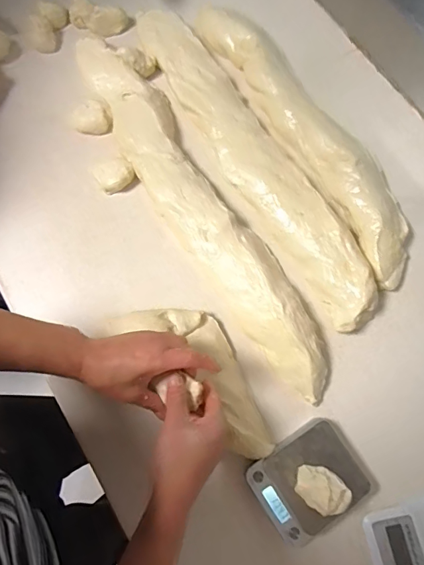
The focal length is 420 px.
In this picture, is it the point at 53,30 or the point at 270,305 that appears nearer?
the point at 270,305

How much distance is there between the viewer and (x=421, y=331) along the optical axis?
61.0 centimetres

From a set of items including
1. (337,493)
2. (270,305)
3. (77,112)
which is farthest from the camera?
(77,112)

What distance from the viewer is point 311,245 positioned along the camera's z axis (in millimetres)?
609

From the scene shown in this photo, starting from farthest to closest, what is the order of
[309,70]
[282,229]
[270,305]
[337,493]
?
[309,70] → [282,229] → [270,305] → [337,493]

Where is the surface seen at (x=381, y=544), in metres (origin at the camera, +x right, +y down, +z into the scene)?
(0.207, 0.321, 0.518)

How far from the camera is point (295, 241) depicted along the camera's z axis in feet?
2.030

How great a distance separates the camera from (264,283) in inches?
22.25

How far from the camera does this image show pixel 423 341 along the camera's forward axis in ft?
1.990

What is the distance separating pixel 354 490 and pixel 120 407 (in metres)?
0.325

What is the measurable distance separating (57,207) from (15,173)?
4.26 inches

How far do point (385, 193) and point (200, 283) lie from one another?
0.999ft

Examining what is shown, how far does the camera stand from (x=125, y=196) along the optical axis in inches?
26.14

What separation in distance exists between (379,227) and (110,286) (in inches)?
15.77

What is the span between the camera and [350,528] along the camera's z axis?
529 mm

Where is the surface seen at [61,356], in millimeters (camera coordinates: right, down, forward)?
(-150, 74, 423)

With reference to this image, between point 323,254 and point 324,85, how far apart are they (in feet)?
1.327

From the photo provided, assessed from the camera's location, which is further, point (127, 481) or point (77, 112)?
point (77, 112)

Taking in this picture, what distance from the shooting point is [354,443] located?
1.875ft

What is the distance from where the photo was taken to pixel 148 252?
63.9 centimetres

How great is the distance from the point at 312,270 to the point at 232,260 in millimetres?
118

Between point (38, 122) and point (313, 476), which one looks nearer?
point (313, 476)

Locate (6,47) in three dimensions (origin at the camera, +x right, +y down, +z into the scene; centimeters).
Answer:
(-35.4, -40.5, 72.9)
